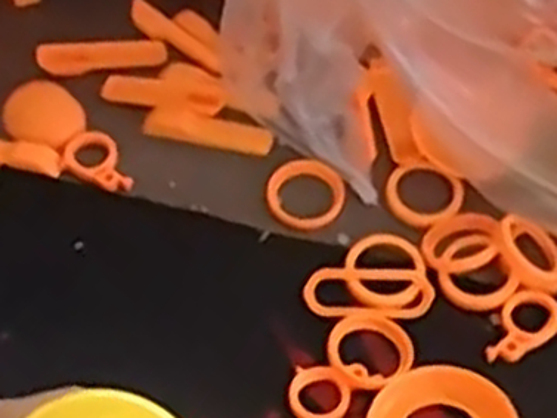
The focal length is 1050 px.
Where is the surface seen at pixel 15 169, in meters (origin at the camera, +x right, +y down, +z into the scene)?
(-0.121, -0.019, 0.486)

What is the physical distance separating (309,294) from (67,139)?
0.143 metres

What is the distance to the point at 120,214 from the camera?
0.473m

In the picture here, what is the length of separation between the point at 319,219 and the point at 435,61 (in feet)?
0.286

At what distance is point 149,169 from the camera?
1.614 ft

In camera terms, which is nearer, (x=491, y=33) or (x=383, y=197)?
(x=491, y=33)

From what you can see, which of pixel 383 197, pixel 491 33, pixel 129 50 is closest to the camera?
pixel 491 33

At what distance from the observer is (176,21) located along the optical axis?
1.765ft

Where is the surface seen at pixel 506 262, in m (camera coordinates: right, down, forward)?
(0.098, 0.023, 0.447)

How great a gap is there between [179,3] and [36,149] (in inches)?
4.41

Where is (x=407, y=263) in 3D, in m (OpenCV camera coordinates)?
(0.056, 0.024, 0.454)

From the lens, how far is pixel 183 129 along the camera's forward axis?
500 millimetres

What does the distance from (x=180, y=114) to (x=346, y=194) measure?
91mm

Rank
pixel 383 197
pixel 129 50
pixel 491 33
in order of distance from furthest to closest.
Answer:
pixel 129 50, pixel 383 197, pixel 491 33

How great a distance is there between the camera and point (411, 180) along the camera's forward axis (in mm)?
480

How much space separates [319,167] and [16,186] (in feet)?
0.458

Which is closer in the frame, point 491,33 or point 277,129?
point 491,33

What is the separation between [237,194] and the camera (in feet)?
1.575

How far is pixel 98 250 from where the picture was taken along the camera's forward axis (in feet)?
1.521

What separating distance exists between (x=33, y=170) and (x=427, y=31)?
0.191m

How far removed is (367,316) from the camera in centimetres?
43.8

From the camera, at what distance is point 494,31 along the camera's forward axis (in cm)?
42.8
